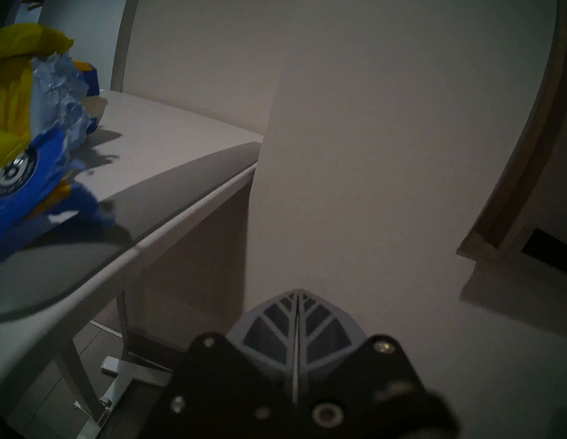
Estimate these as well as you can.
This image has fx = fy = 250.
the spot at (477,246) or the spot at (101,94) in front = spot at (477,246)
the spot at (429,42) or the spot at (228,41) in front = spot at (429,42)
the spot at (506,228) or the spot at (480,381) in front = spot at (506,228)
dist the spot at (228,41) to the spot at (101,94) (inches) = 11.8
